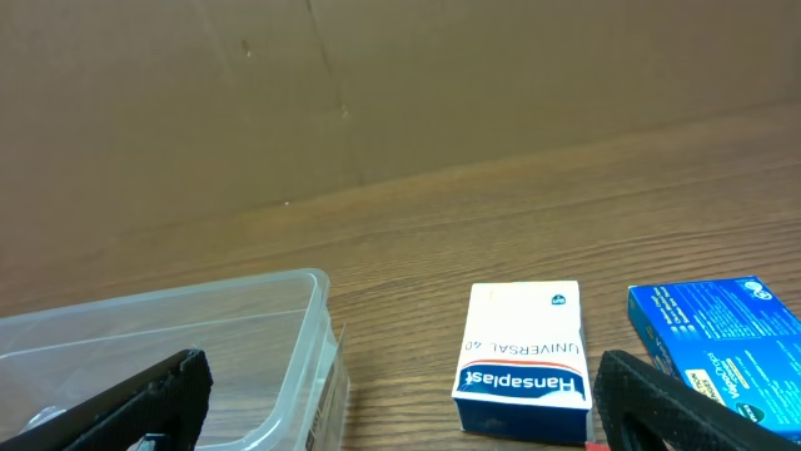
Query: Suppose you drive the end effector forward by 10cm. Would you still come up short of the container at [254, 318]? Write 1 for yes and 0 for no.
Result: 1
Query: how much left or right till im lined up with the blue cardboard carton at [719, 330]
In centimeters, please.
Result: right 19.8cm
Query: Along the gripper's forward direction, how far do the fingertips have left to the blue cardboard carton at [719, 330] in centimeters?
Result: 12.8cm
Query: What's the lateral misalignment of the container at [254, 318] relative to the jaws in centimeters?
Result: left 10.8cm
